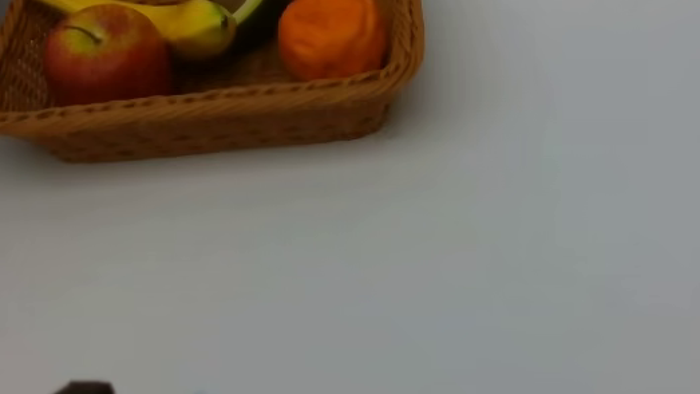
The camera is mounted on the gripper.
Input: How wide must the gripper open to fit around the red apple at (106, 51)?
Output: 7.5 cm.
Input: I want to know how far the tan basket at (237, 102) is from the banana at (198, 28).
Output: 8.8 cm.
